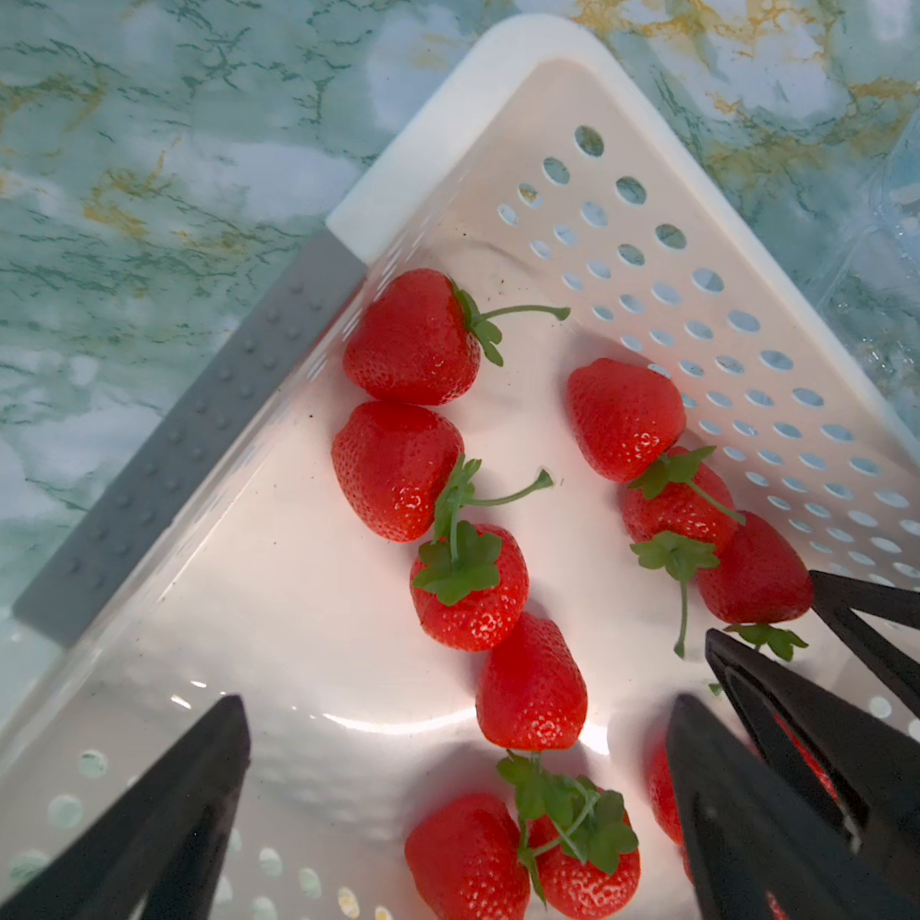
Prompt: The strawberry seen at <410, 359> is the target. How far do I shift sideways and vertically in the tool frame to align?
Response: 1.1 cm left, 3.7 cm up

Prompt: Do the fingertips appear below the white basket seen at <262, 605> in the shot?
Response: yes

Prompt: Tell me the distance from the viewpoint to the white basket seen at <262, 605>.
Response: 17.7 cm

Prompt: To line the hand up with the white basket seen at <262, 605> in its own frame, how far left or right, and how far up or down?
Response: 6.3 cm left, 4.1 cm down

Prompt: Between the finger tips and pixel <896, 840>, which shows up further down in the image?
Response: pixel <896, 840>

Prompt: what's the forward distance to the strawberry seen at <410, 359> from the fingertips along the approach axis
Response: 8.5 cm

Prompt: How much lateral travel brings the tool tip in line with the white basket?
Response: 6.3 cm left

